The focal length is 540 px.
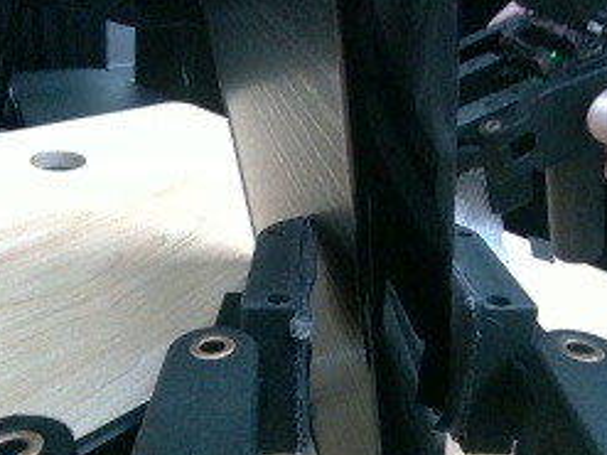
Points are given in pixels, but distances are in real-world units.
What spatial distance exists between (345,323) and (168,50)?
4.360 feet

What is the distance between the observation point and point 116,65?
2.520 meters

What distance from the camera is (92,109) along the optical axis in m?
1.114

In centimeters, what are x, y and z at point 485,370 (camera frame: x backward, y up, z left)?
(-7.8, -2.1, -2.7)

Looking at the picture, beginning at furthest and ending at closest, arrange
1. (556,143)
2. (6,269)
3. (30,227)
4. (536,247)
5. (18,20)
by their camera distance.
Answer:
(18,20) → (536,247) → (30,227) → (6,269) → (556,143)

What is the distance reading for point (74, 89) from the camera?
47.05 inches

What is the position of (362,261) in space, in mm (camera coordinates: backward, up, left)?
(-83, -5, -9)

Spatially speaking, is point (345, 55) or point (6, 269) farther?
point (6, 269)

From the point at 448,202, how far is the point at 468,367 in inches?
0.98

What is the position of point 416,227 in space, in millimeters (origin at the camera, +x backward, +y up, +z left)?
(-77, 0, -16)

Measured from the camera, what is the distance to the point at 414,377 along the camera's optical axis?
86 mm

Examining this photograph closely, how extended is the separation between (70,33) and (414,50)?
2.543 metres

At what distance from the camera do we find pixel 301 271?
92 mm

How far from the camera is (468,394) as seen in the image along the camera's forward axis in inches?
3.13

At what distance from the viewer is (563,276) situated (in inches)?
18.82

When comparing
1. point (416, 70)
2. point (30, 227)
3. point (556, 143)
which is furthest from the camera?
point (30, 227)

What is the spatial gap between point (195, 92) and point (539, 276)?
3.349ft

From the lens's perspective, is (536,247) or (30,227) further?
(536,247)

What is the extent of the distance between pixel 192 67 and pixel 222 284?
1011mm

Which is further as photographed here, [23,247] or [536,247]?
[536,247]

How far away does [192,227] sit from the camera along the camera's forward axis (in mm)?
449

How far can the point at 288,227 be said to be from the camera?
0.114 metres
